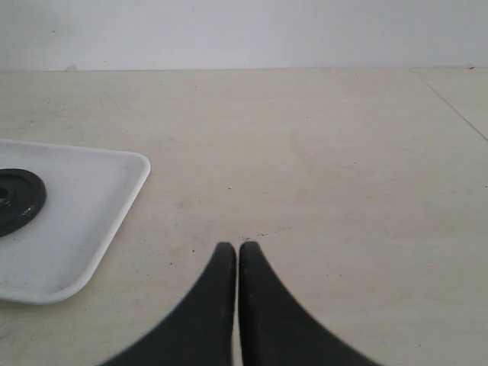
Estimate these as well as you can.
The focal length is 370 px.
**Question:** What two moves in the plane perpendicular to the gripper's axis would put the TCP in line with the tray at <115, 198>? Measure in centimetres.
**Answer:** 12.5 centimetres left, then 9.0 centimetres down.

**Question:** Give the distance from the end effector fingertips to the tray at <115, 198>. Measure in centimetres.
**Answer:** 28.9 centimetres.

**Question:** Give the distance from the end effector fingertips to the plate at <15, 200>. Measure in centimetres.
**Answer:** 31.6 centimetres.

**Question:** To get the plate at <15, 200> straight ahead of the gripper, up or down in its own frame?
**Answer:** Down.

